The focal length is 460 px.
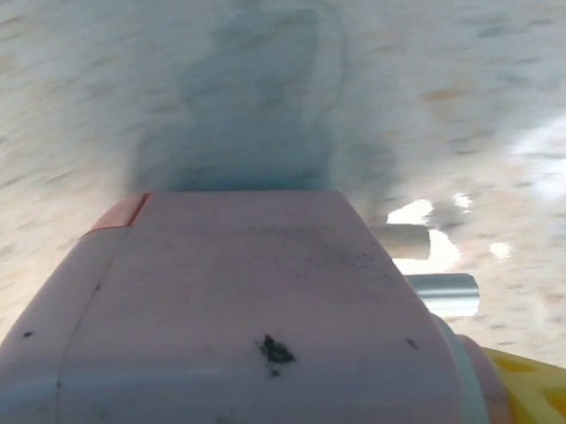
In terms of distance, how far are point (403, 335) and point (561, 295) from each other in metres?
0.12

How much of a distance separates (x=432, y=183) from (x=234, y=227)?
0.07 meters

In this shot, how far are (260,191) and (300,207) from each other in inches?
0.75

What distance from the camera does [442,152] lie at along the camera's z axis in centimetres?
13.0

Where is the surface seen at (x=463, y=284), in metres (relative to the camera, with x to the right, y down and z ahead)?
(0.045, 0.018, 0.118)

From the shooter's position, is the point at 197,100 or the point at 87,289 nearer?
the point at 87,289

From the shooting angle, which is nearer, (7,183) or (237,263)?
(237,263)

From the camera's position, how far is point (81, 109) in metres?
0.12

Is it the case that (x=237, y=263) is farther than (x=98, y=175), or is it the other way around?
(x=98, y=175)

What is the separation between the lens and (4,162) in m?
0.12

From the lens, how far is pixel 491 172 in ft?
0.44

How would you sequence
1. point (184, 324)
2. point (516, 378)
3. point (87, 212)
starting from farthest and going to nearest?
point (87, 212) > point (516, 378) > point (184, 324)

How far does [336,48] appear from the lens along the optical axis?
12.0 cm

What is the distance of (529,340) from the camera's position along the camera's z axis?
153mm

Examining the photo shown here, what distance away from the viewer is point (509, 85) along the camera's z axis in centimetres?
12.5

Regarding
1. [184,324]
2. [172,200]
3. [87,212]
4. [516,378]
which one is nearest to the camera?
[184,324]

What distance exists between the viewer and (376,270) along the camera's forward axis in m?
0.07

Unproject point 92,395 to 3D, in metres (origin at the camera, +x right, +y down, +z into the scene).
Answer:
(-0.022, 0.021, 0.051)

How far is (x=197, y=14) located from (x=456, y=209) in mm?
91

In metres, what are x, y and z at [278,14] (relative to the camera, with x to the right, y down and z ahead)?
(-0.001, -0.051, 0.116)

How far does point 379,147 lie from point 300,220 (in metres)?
0.05

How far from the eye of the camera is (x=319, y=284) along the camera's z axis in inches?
2.71

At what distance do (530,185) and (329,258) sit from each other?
3.42 inches
